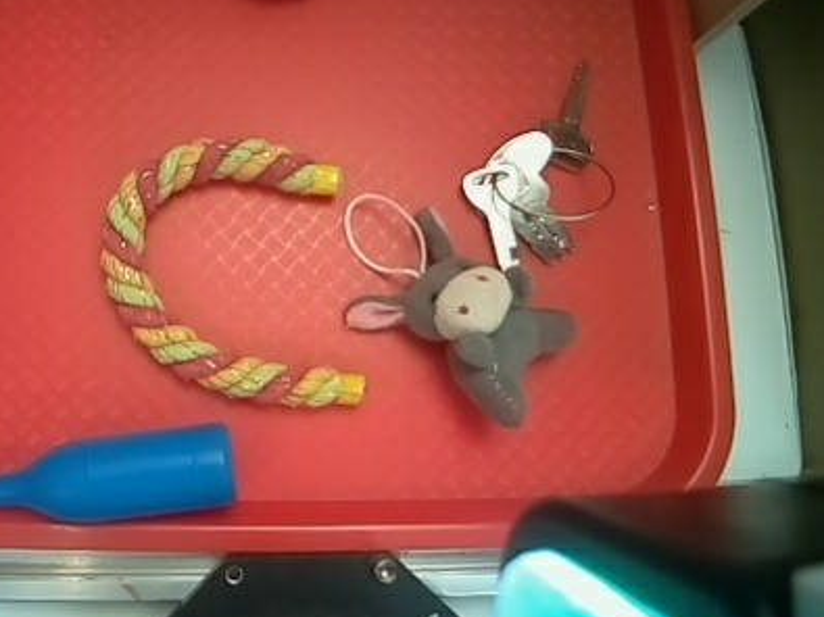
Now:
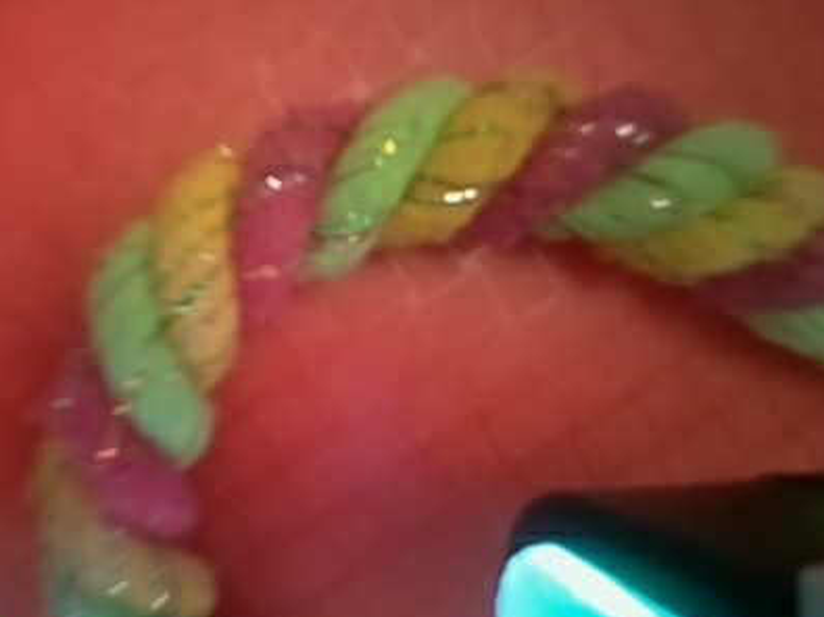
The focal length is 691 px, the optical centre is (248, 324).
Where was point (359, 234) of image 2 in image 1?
[167, 183]
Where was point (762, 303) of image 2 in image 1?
[273, 179]
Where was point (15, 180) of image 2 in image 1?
[81, 194]
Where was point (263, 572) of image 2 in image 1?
[167, 286]
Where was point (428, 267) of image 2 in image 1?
[194, 194]
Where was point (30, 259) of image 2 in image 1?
[88, 213]
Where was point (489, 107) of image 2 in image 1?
[190, 148]
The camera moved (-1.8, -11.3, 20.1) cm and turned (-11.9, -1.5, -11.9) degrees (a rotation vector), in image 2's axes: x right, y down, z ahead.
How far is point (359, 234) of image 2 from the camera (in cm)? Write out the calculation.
In image 1: (167, 183)
Lens distortion: small
Corrected for the turn = (167, 183) rotated by (11.9, 1.5, 11.9) degrees = (229, 13)
Shift in y = 13 - 234 = -221 px
Pixels from centre = 13 - 324 = -311 px
Depth = (focal length * move down - pixels from centre * move ahead) / shift = (691 * (-11.3) - (-311) * 20.1) / (-221) = (-7808.3 - (-6251.1)) / (-221) = -1557.2 / (-221) = 7.0 cm
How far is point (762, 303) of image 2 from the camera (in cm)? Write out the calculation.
In image 1: (273, 179)
Lens distortion: too large to triangulate
Depth by eye ≈ 7.0 cm
